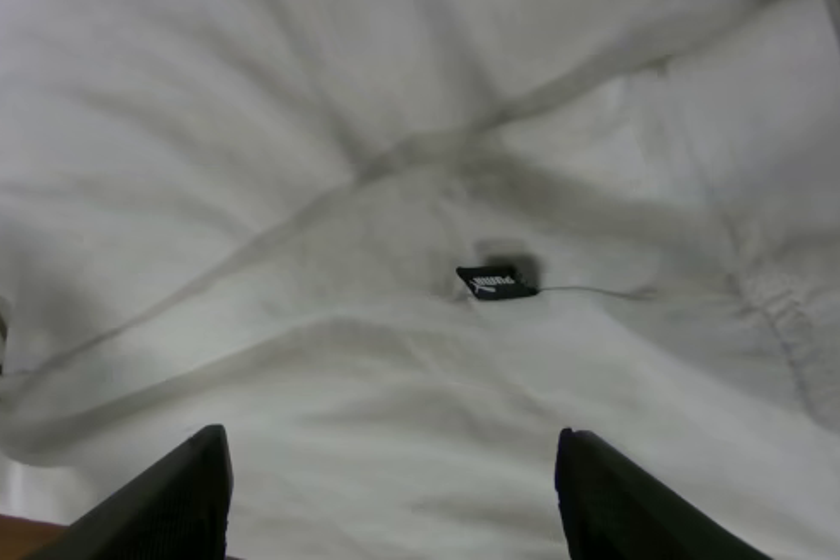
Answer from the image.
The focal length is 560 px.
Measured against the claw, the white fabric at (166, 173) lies left.
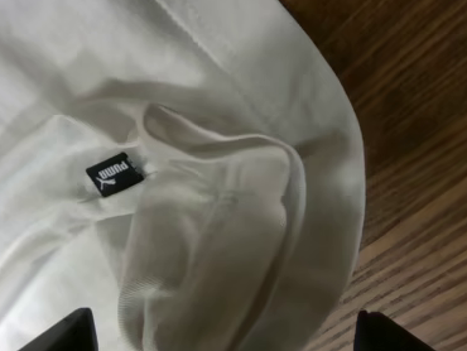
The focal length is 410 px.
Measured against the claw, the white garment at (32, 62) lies left.
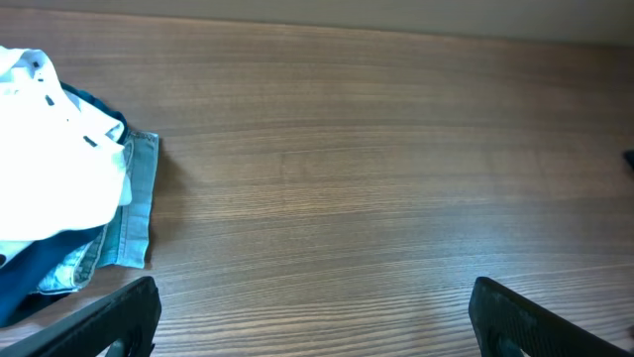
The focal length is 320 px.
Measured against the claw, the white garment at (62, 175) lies left.
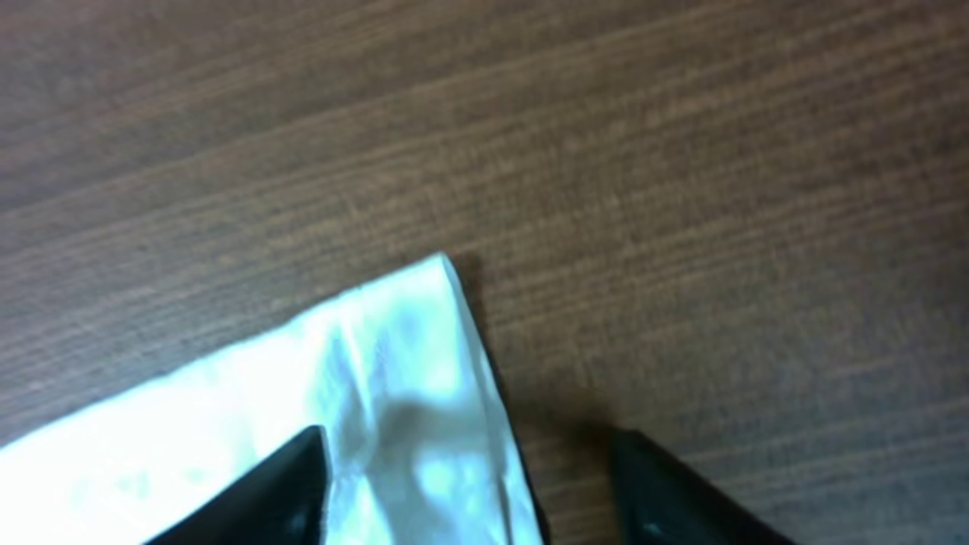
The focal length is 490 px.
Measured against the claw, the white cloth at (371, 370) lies left.
